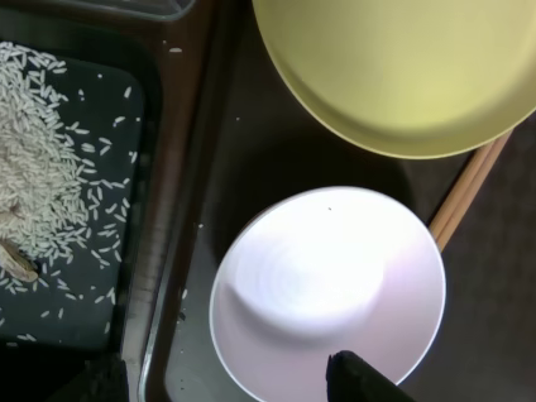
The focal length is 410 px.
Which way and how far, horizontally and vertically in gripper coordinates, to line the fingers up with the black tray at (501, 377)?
Right: 19.0 cm / down: 14.2 cm.
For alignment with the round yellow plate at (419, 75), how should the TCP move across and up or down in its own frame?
Right: 10.8 cm / up: 4.9 cm.
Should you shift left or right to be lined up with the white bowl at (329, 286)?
Right.
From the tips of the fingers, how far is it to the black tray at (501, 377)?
Approximately 27.3 cm.
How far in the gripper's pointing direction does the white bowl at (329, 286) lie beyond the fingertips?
Approximately 13.4 cm.
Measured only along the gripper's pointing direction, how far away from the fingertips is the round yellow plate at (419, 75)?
Approximately 16.9 cm.
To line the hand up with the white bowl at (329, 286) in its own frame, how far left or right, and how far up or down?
Right: 6.3 cm / down: 6.7 cm.
